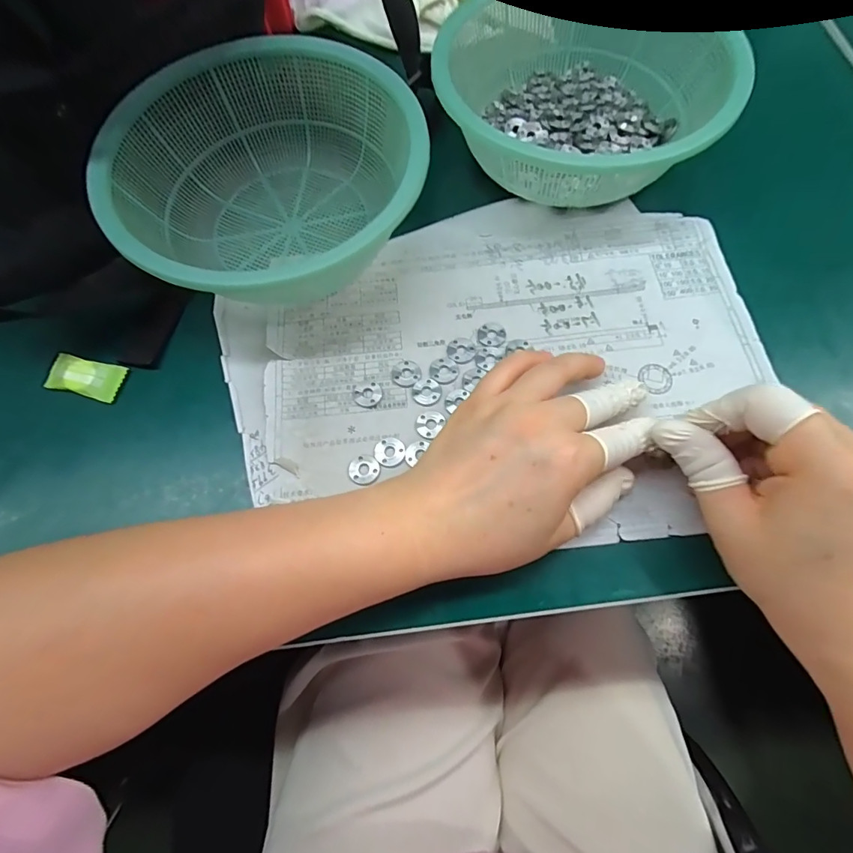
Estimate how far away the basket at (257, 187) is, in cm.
27.9
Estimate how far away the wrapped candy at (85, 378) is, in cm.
27.3
